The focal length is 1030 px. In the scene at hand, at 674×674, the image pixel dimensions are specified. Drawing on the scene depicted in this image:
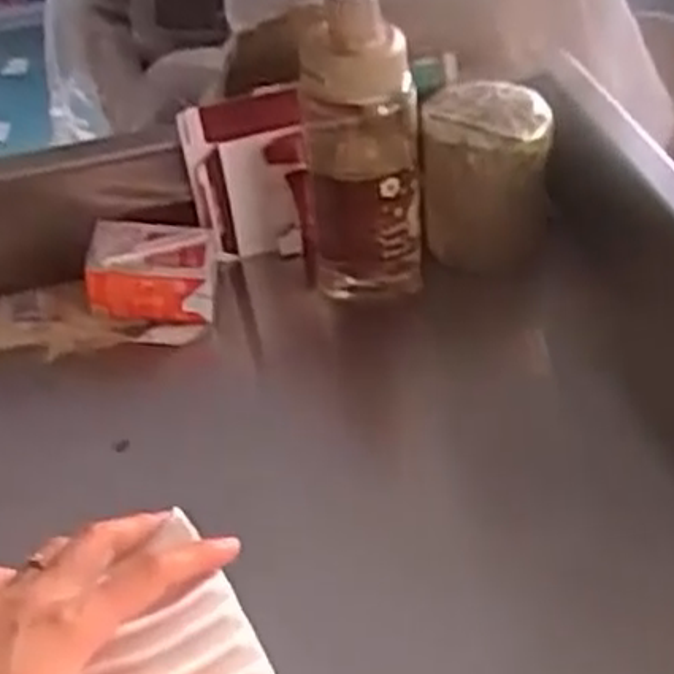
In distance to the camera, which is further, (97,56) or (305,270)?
(97,56)

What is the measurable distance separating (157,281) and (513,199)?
0.26 m

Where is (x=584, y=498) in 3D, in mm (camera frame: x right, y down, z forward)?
(164, 107, 662)

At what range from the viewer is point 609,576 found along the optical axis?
63.5 cm

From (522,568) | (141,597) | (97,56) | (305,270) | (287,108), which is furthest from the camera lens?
(97,56)

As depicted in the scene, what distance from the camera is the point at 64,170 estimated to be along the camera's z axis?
842 mm

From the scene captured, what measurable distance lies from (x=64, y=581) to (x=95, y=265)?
1.140 ft

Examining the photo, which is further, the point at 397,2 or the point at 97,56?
the point at 97,56

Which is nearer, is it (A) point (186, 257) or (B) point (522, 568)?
(B) point (522, 568)

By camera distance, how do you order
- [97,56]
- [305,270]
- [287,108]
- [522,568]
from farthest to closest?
[97,56] → [305,270] → [287,108] → [522,568]

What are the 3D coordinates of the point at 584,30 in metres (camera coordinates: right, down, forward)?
(0.222, -0.269, 0.933)

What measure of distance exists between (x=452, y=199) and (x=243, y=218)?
6.53 inches

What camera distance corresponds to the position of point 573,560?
25.81 inches

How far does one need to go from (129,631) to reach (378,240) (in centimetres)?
41.4

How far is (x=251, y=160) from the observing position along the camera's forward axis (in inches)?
31.54

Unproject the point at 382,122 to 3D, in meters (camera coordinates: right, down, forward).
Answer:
(0.037, -0.155, 0.786)

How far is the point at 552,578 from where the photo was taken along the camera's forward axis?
2.171 ft

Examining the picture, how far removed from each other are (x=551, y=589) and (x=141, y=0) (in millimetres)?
1060

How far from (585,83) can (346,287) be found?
238 millimetres

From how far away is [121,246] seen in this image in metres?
0.80

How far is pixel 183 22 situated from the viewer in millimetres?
1343

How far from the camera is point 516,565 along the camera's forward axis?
2.239 feet

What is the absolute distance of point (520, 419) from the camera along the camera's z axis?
0.71 meters
